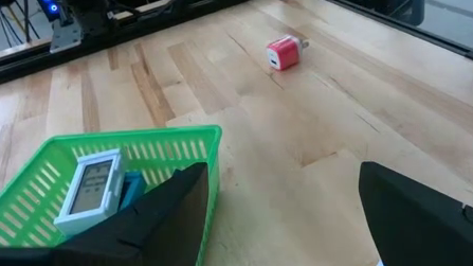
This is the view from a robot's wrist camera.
Input: Checking alignment with the green tray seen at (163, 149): does the arm go left or right?
Output: Left
Input: Suppose you drive the end effector forward by 0.2 m. Would you still come up short of the green tray?
Output: No
